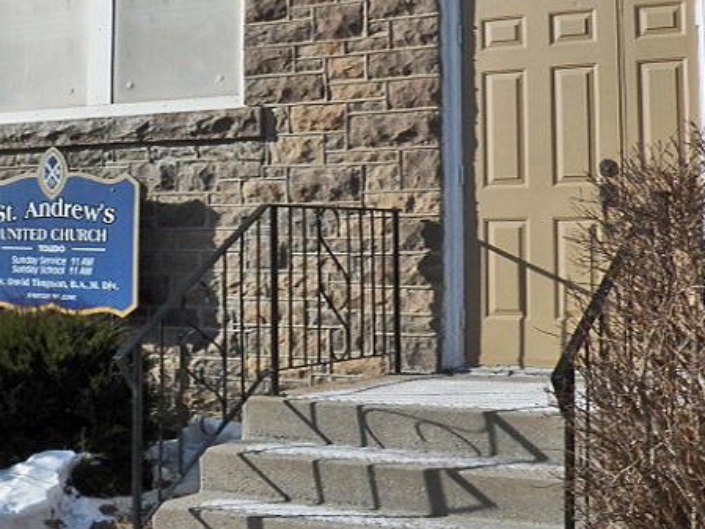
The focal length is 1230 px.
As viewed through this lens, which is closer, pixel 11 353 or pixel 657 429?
pixel 657 429

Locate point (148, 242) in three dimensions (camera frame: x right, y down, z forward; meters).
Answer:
(-1.19, -0.13, 7.07)

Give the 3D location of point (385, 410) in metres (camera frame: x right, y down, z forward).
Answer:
(0.13, 0.57, 4.81)

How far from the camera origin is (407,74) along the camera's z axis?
6.46m

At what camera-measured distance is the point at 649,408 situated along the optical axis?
3.41 metres

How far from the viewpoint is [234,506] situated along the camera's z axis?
4.54 m

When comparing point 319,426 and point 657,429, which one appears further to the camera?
point 319,426

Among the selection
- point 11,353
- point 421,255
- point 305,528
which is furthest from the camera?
point 421,255

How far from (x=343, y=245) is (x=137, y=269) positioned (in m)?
1.23

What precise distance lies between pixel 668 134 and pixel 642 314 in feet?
9.02

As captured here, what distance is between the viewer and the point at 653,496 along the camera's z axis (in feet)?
11.2

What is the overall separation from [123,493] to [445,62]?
2762 millimetres

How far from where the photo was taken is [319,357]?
6.38m

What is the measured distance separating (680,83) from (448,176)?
3.99 ft

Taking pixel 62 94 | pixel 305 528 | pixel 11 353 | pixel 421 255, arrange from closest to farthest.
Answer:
pixel 305 528 → pixel 11 353 → pixel 421 255 → pixel 62 94

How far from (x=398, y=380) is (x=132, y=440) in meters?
1.46

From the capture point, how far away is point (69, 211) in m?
7.12

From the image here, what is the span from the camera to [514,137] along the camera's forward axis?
6310mm

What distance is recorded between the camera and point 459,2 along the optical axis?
256 inches

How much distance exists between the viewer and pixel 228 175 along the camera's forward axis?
6882 millimetres

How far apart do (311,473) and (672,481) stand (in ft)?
5.22

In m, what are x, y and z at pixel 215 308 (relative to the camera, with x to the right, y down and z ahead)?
(-0.78, 0.25, 6.94)
